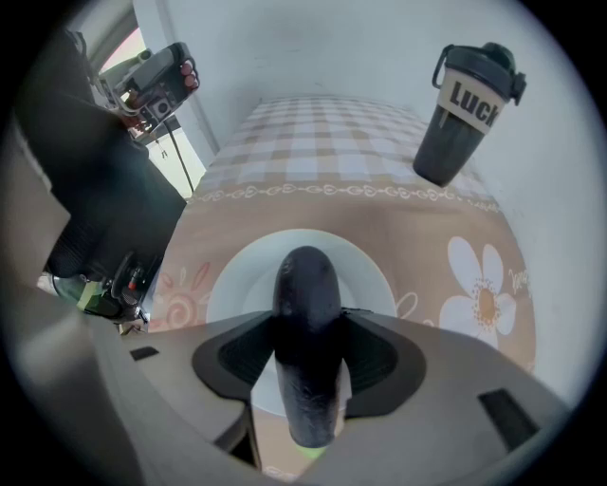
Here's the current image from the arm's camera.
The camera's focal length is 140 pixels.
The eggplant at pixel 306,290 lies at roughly 0.089m from the camera.
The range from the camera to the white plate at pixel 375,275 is 0.113m.
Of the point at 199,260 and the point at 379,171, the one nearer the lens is the point at 199,260.
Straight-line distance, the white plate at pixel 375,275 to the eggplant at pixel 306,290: 0.064m.
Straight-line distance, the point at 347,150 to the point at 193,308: 0.307m.
